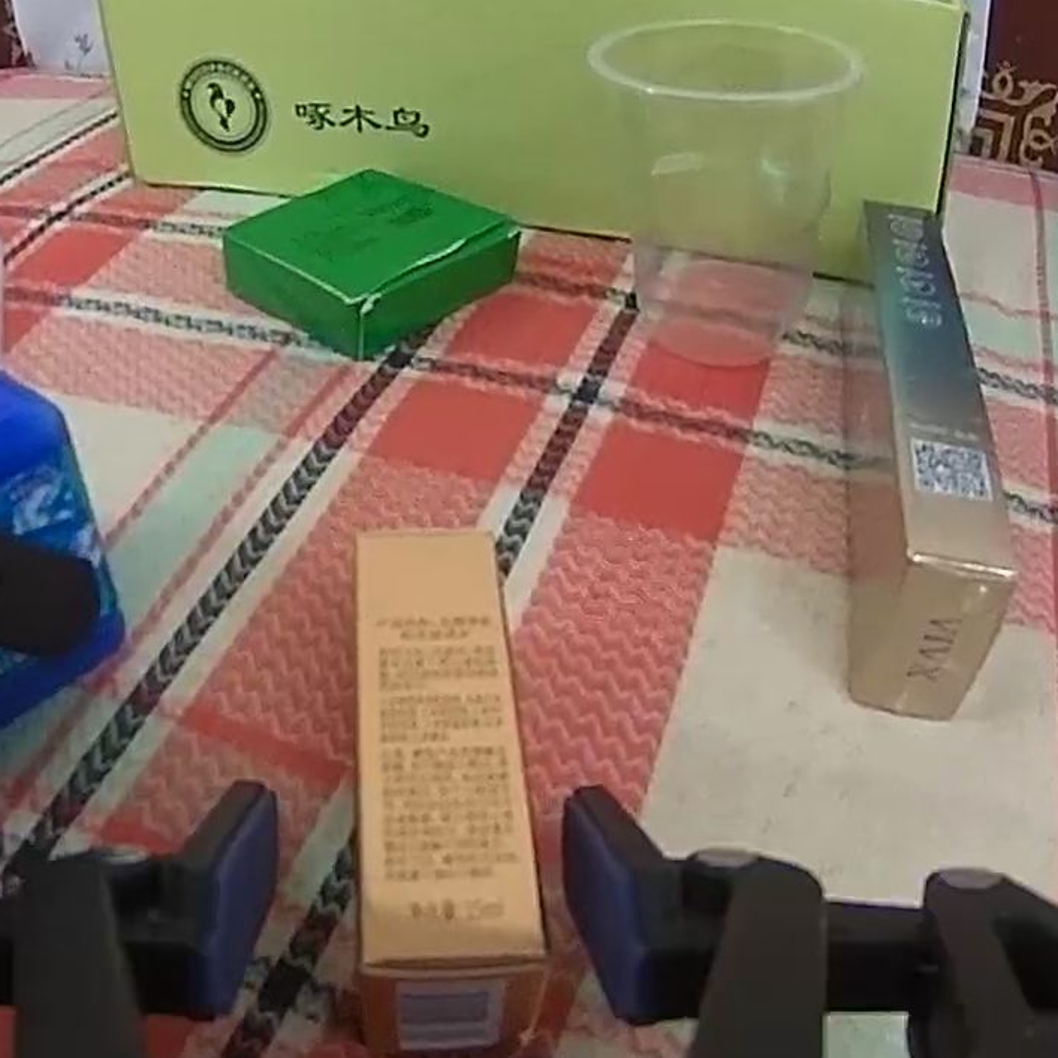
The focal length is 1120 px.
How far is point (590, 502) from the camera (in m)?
0.24
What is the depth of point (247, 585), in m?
0.23
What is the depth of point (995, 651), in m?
0.20
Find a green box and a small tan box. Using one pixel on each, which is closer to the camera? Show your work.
Green box: at (365, 259), depth ≈ 29.1 cm
Small tan box: at (449, 847), depth ≈ 14.4 cm
Depths: 14.4 < 29.1
Answer: small tan box
